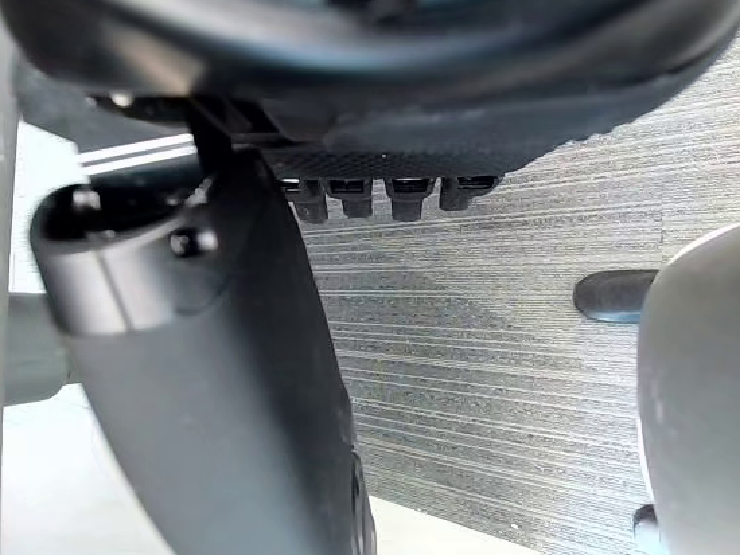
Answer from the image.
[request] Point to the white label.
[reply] white label not visible
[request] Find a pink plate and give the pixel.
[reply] no pink plate in view
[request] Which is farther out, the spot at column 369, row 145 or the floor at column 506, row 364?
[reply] the floor at column 506, row 364
